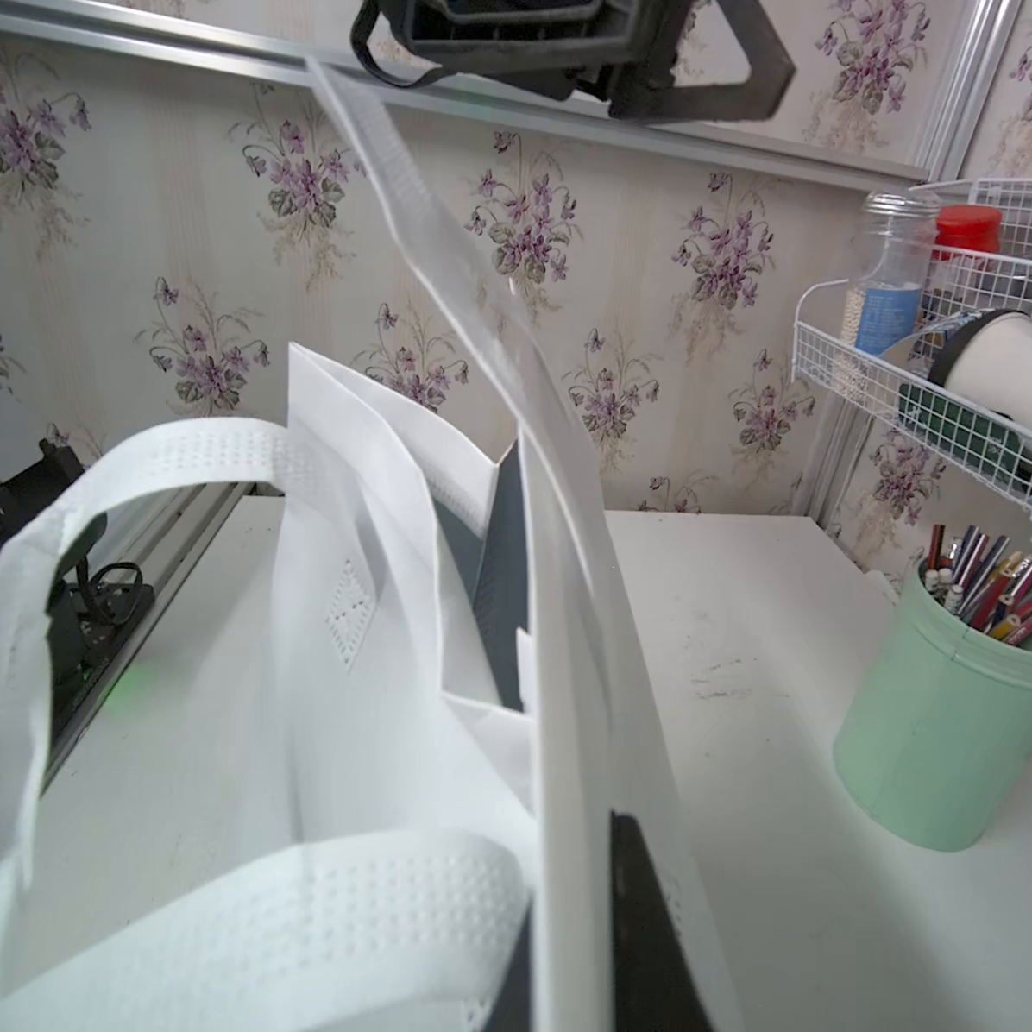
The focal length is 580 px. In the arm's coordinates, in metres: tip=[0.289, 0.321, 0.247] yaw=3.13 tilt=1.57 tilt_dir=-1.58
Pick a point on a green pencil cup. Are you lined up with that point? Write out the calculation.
Green pencil cup: pixel (956, 706)
Going straight down, the gripper lands: below the image
Error right in the image ~ 0.241 m
Error up in the image ~ 0.204 m
Image right, in the arm's axes = (cos(yaw), sin(yaw)) = (cos(3.13), sin(3.13)) = (-1.000, 0.012)
Image up, in the arm's axes = (-sin(yaw), cos(yaw)) = (-0.012, -1.000)
Move = error right * image right + error up * image up = 0.241 * (-1.000, 0.012) + 0.204 * (-0.012, -1.000) = (-0.243, -0.201) m
Goal = tip + move = (0.289, 0.321) + (-0.243, -0.201) = (0.046, 0.120) m
Length of the move = sqrt((-0.243)**2 + (-0.201)**2) = 0.315 m
Lined up (within 0.02 m)? 0.315 >= 0.02, so no
